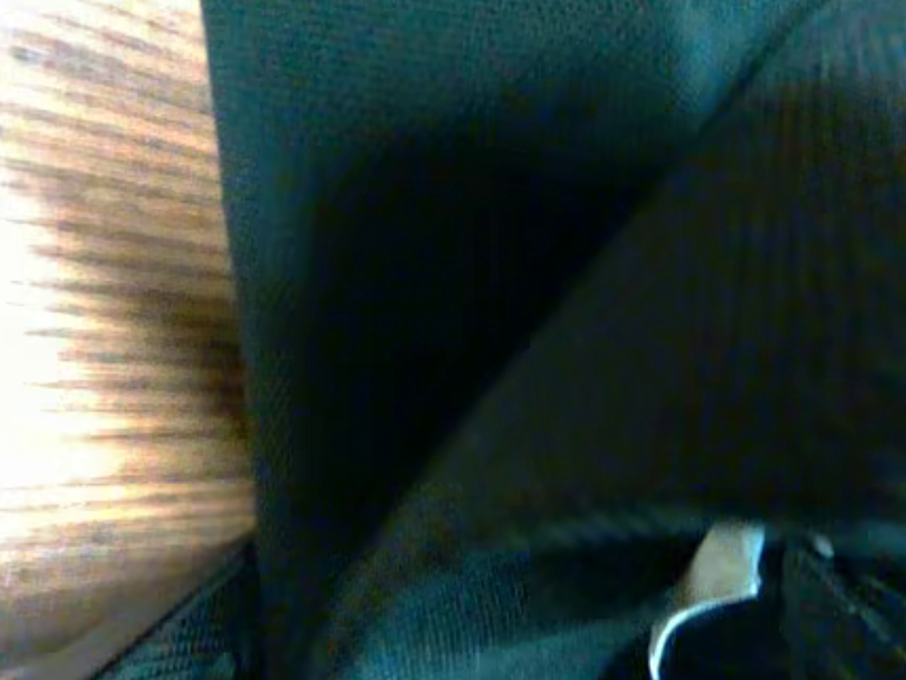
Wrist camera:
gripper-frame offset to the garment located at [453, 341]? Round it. 1 cm to the left; 3 cm up; 1 cm forward
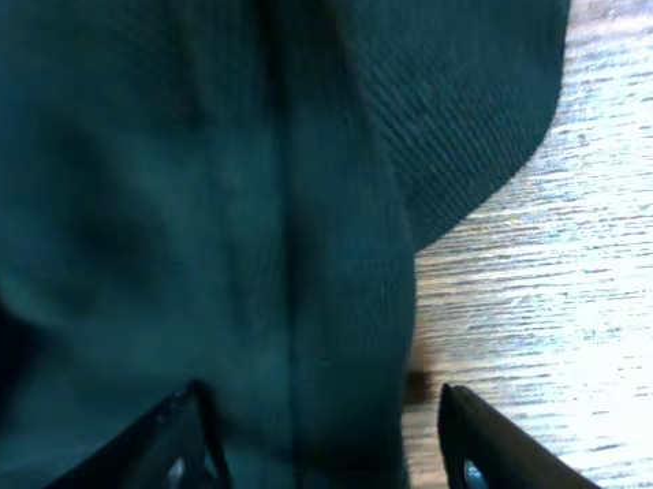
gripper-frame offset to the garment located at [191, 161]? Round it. 3 cm to the left; 5 cm up; 2 cm forward
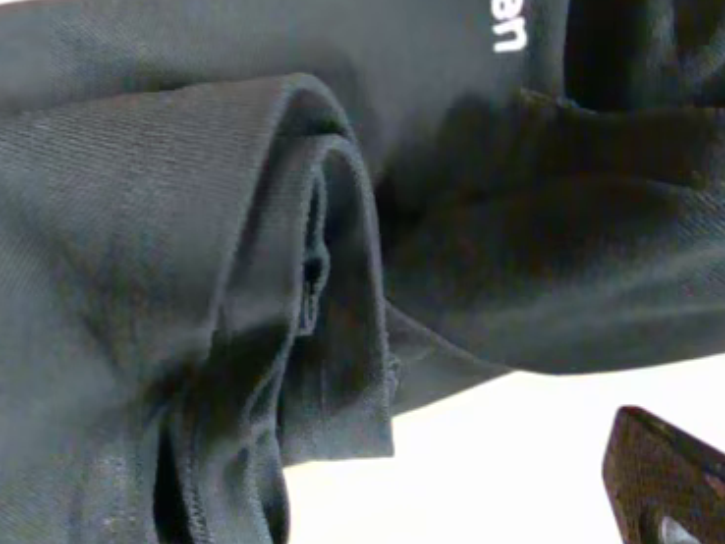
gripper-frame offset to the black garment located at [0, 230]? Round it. 7 cm to the left; 1 cm up; 5 cm forward
